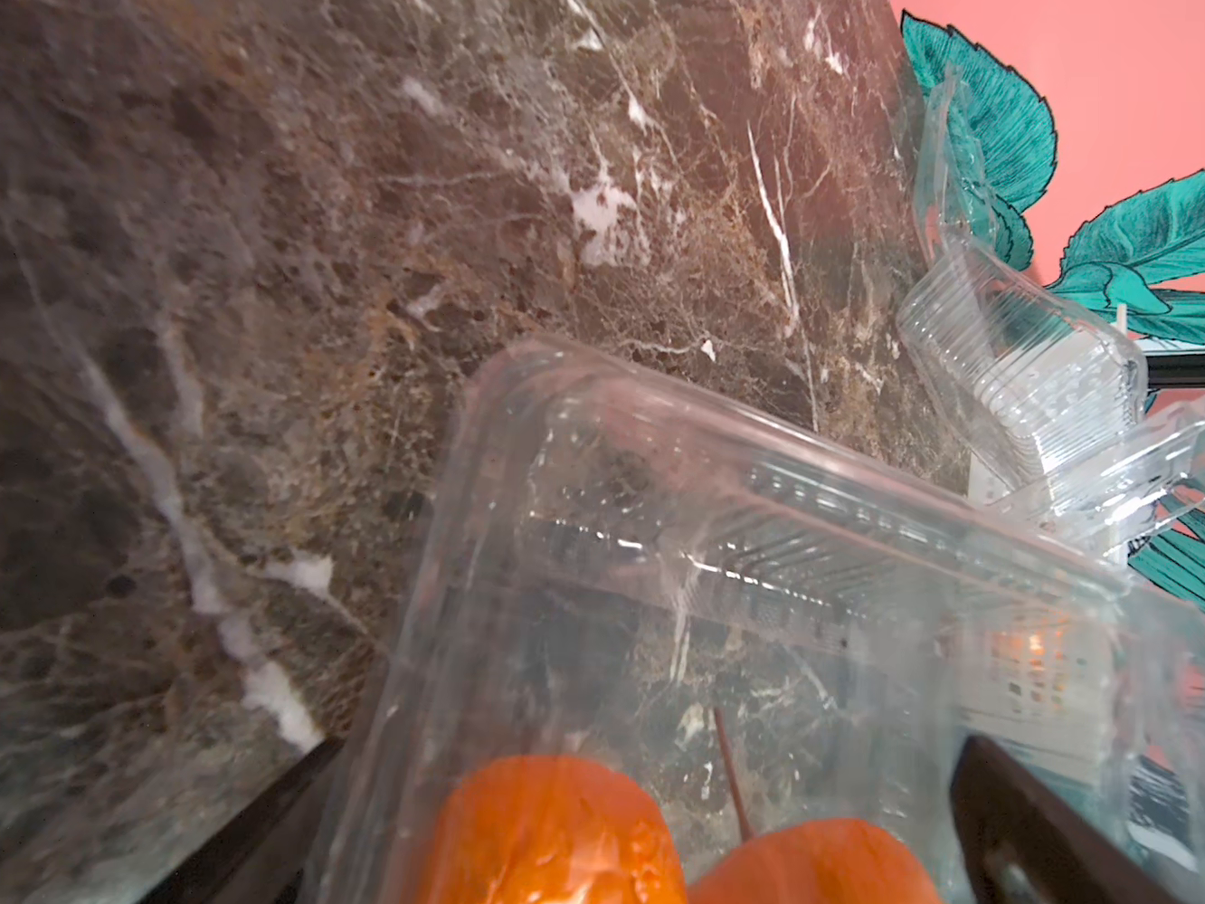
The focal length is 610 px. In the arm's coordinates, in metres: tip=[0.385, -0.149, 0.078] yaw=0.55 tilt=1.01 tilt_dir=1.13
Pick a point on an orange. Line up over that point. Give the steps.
Orange: pixel (553, 896)
Going straight down, the gripper lands at: (426, 677)
Offset right in the image ≈ -0.018 m, after correcting for the viewing angle (in raw pixels, the point is right of the landing spot)
Offset up in the image ≈ -0.010 m
Image right, in the arm's axes = (cos(yaw), sin(yaw)) = (cos(0.55), sin(0.55)) = (0.853, 0.523)
Image up, in the arm's axes = (-sin(yaw), cos(yaw)) = (-0.523, 0.853)
Move = offset right * image right + offset up * image up = -0.018 * (0.853, 0.523) + (-0.010) * (-0.523, 0.853) = (-0.010, -0.018) m
Goal = tip + move = (0.385, -0.149) + (-0.010, -0.018) = (0.375, -0.167) m
Length of the move = sqrt((-0.010)^2 + (-0.018)^2) = 0.021 m
Lined up to begin with (within 0.02 m)? 0.021 >= 0.02, so no
